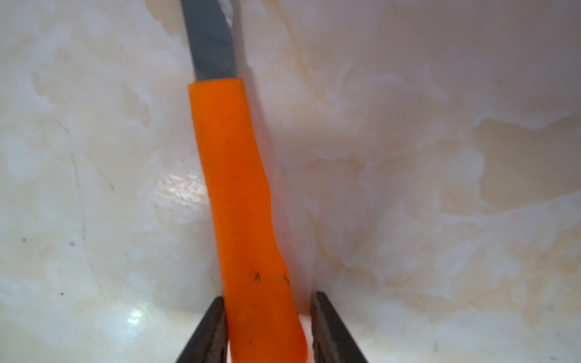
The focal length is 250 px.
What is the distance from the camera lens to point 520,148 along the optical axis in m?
0.083

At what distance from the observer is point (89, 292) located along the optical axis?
0.303ft

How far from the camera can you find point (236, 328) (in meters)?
0.083

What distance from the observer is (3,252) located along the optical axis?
8.6cm

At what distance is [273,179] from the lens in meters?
0.082

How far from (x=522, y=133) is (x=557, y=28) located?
27 millimetres

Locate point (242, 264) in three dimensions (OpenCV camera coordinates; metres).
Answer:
(-0.015, 0.024, 0.080)

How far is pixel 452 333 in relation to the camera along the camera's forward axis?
0.104m

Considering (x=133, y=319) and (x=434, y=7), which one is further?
(x=133, y=319)

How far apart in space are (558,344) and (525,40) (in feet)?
0.350

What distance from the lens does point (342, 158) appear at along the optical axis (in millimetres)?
81

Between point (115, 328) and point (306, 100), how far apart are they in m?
0.110

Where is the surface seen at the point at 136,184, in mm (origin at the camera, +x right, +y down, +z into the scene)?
(-52, 1, 80)

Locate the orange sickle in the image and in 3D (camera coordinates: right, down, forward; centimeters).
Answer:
[234, 184], at (-1.7, 0.1, 7.4)

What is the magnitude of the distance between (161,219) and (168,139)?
0.087 ft

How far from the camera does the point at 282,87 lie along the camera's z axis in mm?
74
